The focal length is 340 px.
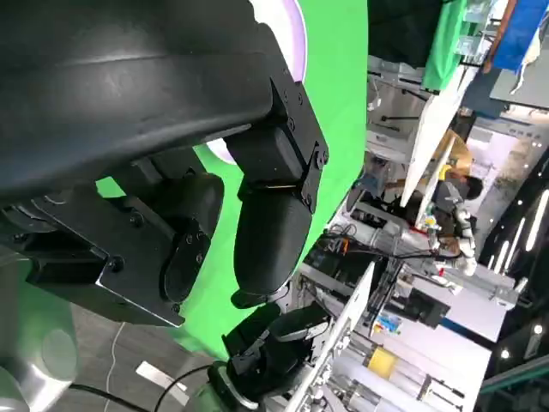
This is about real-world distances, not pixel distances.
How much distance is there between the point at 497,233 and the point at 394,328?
2.20 m

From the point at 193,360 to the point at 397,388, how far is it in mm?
1627

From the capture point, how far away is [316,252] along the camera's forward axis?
2.83m

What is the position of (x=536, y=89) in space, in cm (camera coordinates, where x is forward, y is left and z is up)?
(121.2, -93.4, 42.9)

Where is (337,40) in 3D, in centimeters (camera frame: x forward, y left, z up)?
(53.8, -9.3, 26.8)

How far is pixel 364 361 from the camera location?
2.69 metres

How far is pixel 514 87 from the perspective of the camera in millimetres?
1031

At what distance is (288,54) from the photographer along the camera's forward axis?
42.3 cm

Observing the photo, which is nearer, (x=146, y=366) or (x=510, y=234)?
(x=146, y=366)

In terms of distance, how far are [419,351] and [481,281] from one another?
0.79 m

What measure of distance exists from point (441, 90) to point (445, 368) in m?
2.57

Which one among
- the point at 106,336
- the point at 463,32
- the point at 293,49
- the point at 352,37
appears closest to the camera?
the point at 293,49

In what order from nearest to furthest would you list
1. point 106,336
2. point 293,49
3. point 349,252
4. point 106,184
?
point 106,184 → point 293,49 → point 106,336 → point 349,252

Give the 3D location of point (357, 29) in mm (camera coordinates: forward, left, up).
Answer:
(582, -135, 310)

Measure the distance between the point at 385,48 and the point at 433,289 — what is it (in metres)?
2.62

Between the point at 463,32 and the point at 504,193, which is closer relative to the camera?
the point at 463,32

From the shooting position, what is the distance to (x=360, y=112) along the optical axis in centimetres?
74.0

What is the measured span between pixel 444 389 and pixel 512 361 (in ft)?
4.39

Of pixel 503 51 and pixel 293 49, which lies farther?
pixel 503 51

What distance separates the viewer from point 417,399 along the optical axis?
253.5 centimetres

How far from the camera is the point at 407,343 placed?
288.0 cm

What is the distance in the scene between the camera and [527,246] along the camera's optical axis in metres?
3.74

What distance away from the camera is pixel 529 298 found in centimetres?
363.4
